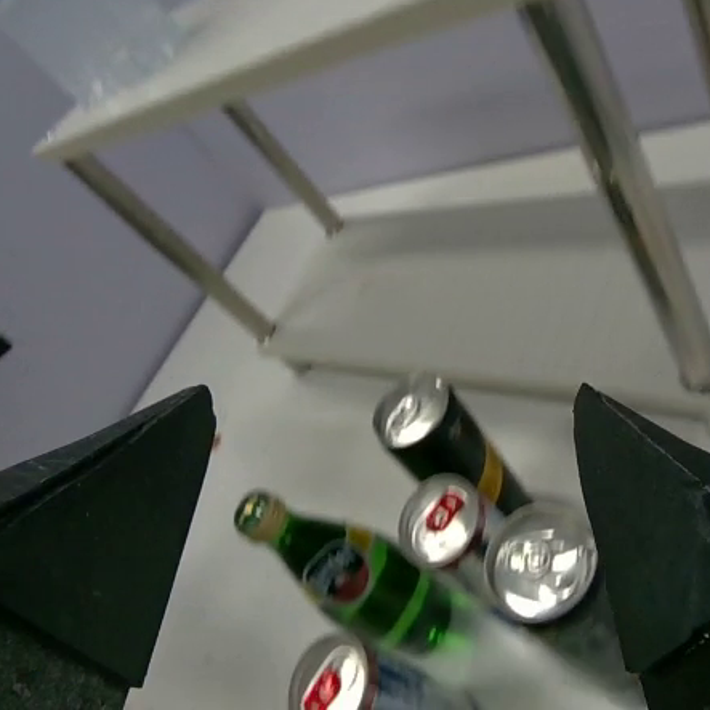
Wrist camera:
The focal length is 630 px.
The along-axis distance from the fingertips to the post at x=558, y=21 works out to 15.2 cm.
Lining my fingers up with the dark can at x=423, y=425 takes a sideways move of 1.0 cm right.
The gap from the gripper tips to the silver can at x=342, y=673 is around 24.0 cm.
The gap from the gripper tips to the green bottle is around 27.0 cm.
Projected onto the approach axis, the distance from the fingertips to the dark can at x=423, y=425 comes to 11.3 cm.
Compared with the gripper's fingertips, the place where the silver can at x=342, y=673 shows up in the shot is lower.
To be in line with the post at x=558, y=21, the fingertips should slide 5.7 cm right.
